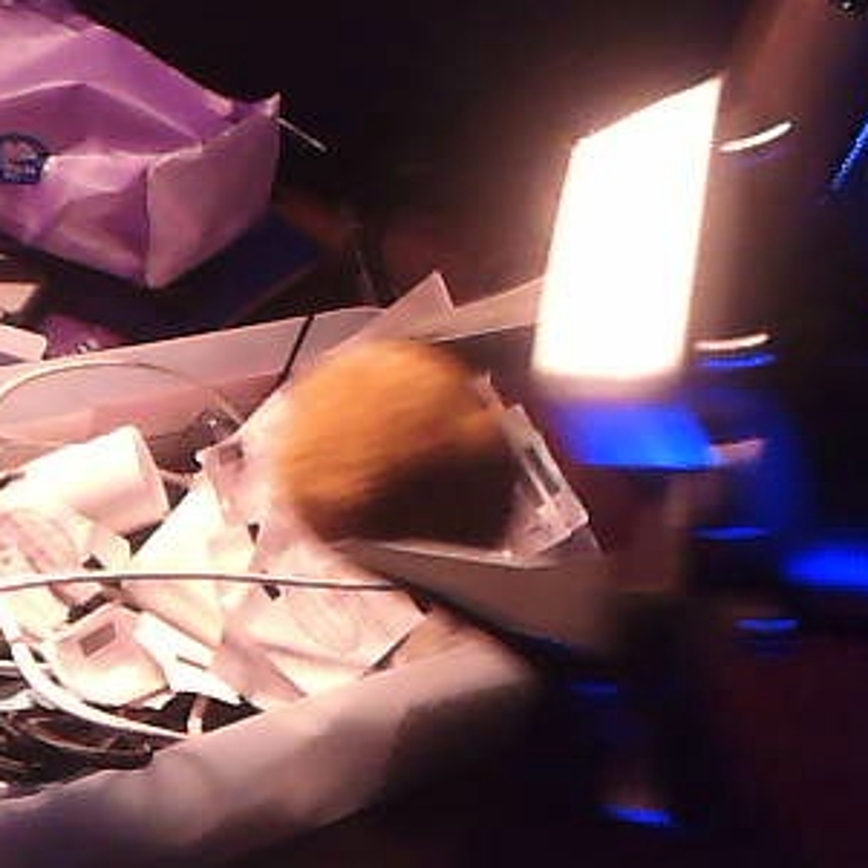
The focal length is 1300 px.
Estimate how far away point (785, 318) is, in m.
0.24
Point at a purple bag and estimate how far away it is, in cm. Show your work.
Location: (24, 111)
Opposite edges: (26, 244), (128, 37)
Size in the image = sqrt((128 - 26)**2 + (244 - 37)**2) = 231 px
Real size ~ 9.5 cm
Depth = focal length * real size / size in the image = 1300 * 9.5 / 231 = 53.5 cm
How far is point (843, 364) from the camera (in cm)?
29.1
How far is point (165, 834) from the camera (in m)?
0.37
